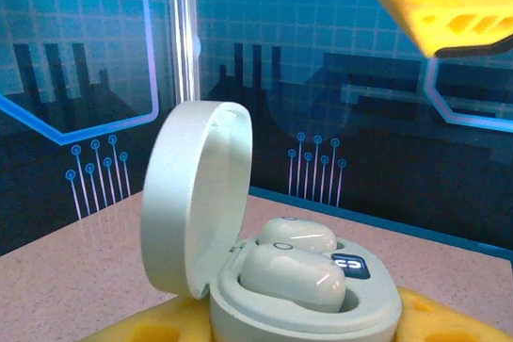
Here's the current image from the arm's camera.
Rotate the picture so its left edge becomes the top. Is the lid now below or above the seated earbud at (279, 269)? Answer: above
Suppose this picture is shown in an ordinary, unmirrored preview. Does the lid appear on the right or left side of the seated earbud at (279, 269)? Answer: left
